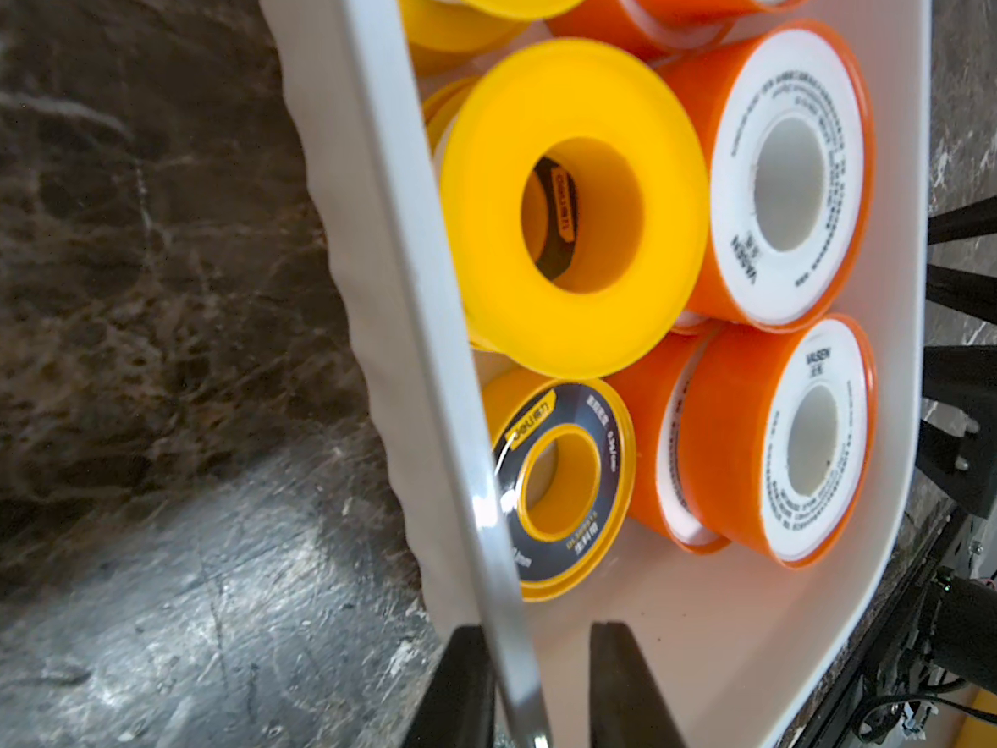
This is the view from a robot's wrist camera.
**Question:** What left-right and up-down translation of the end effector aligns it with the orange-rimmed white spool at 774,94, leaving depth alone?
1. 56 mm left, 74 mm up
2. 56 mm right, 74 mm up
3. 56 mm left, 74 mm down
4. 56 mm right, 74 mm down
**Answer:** 2. 56 mm right, 74 mm up

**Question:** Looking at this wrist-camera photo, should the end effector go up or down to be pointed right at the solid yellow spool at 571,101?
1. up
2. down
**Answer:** 1. up

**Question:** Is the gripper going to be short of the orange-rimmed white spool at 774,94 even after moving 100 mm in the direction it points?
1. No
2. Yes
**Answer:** 1. No

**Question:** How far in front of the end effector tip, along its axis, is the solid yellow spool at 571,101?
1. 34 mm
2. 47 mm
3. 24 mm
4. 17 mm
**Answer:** 2. 47 mm

